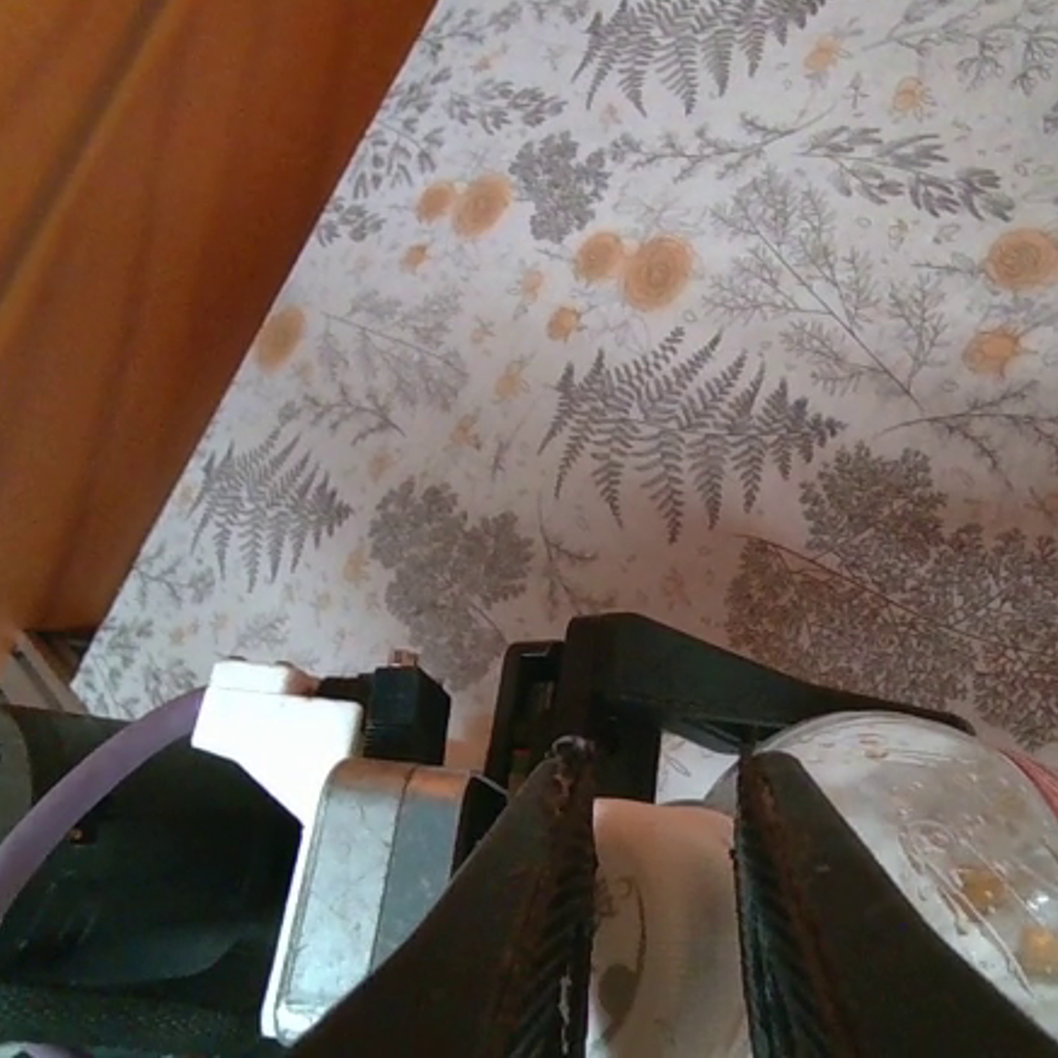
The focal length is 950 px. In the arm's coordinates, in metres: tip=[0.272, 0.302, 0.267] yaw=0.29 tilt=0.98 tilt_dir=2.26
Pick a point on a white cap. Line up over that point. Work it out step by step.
White cap: at (659, 943)
Where the gripper would land: (947, 840)
Error right in the image: about -0.008 m
Error up in the image: about -0.013 m
Image right, in the arm's axes = (cos(yaw), sin(yaw)) = (cos(0.29), sin(0.29)) = (0.958, 0.286)
Image up, in the arm's axes = (-sin(yaw), cos(yaw)) = (-0.286, 0.958)
Move = error right * image right + error up * image up = -0.008 * (0.958, 0.286) + (-0.013) * (-0.286, 0.958) = (-0.004, -0.015) m
New position = tip + move = (0.272, 0.302) + (-0.004, -0.015) = (0.268, 0.287) m
Length of the move = sqrt((-0.004)^2 + (-0.015)^2) = 0.016 m
Lined up before moving (within 0.02 m)? 0.016 < 0.02, so yes
